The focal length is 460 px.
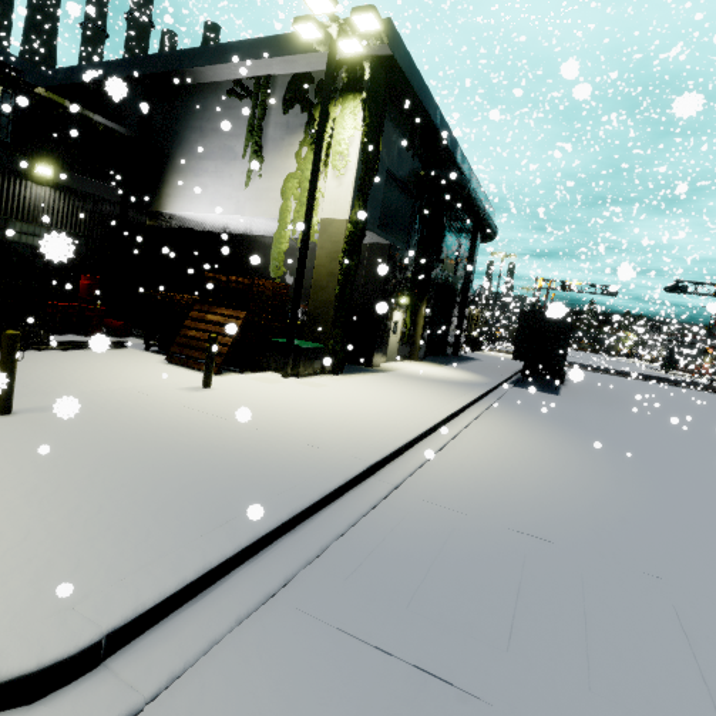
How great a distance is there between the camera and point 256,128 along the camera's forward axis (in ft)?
51.2

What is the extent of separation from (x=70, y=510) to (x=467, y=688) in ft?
11.7

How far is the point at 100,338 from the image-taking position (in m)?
4.12

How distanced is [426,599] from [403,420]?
578 cm

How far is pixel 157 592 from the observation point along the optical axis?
3235 mm

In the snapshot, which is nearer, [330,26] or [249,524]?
[249,524]

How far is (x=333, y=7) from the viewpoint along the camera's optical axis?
1102 cm

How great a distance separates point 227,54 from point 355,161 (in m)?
6.36

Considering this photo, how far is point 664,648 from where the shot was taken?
4130 millimetres

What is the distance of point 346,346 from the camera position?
49.5 ft

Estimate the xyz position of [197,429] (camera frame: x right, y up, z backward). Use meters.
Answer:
(-2.50, -1.08, -7.07)

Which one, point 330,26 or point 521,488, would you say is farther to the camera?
point 330,26

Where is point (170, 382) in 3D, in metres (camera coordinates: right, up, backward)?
(-4.45, -0.54, -10.67)

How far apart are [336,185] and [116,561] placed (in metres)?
12.7

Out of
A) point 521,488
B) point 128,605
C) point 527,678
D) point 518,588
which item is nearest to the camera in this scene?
point 128,605

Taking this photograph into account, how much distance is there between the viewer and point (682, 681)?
3.76m

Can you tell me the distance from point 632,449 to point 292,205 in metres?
12.4

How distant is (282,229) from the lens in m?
15.3

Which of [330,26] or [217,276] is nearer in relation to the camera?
[330,26]

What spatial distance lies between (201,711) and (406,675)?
137cm

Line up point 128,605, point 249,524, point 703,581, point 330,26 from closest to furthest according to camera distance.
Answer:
point 128,605 → point 249,524 → point 703,581 → point 330,26

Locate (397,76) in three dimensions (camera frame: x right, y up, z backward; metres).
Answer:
(1.29, 9.22, -14.37)

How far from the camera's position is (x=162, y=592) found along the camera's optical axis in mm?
3263
